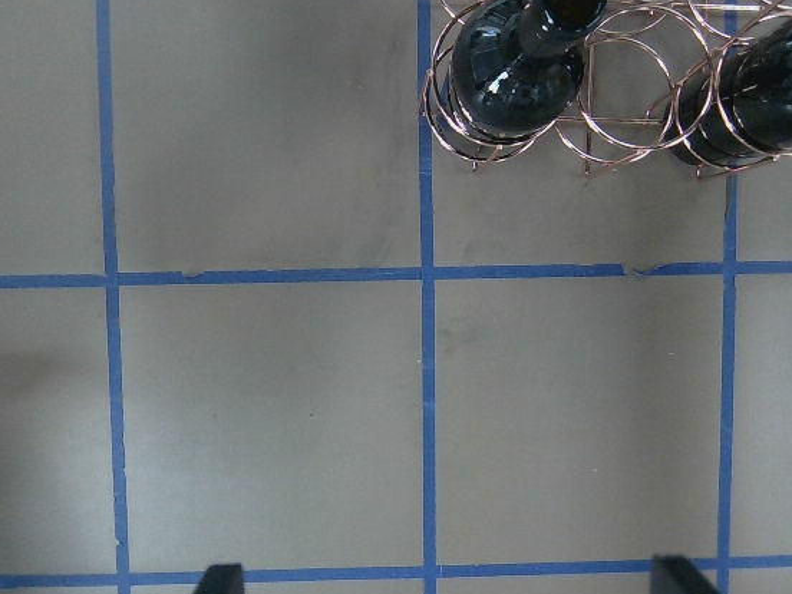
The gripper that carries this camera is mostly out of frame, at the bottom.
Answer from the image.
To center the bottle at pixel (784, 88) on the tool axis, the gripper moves 19.9 centimeters right and 17.0 centimeters up.
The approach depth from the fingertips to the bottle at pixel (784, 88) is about 21.2 centimeters.
